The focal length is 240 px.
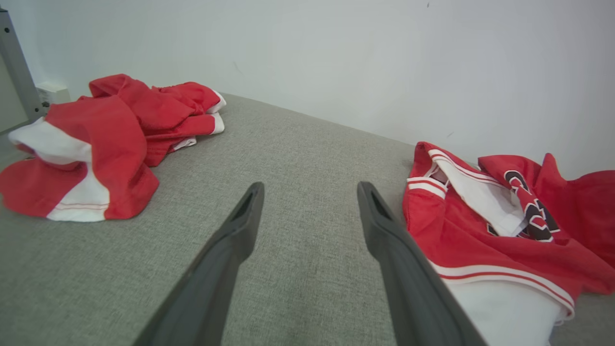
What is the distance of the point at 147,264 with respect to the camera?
153mm

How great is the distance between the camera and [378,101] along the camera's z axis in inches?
21.85

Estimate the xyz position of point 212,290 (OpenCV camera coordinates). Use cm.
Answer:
(-2.4, 3.2, 6.1)

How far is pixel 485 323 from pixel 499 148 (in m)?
0.57

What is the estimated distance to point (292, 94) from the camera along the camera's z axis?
1.896 ft

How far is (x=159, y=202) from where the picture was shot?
0.19m

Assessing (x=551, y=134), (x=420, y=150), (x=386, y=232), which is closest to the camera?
(x=386, y=232)

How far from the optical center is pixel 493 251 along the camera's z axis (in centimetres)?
19.3

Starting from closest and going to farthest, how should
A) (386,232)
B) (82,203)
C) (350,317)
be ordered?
(386,232) < (350,317) < (82,203)

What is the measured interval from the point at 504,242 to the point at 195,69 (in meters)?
0.67

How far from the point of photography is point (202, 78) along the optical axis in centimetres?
58.9

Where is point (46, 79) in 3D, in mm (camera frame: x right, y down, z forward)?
(-777, -262, 658)

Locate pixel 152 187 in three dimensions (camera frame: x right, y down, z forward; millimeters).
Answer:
(-130, 18, 197)

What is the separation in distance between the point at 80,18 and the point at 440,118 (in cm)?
93.0

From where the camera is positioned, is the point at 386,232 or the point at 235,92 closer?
the point at 386,232

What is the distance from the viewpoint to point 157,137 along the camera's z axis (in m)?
0.23

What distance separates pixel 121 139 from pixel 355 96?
48.0 centimetres

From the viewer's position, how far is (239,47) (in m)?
0.54

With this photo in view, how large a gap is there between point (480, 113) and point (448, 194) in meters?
0.40

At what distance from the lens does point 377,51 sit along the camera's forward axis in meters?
0.50

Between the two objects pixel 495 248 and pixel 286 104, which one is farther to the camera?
pixel 286 104

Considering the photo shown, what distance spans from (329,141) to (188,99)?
7.59 inches
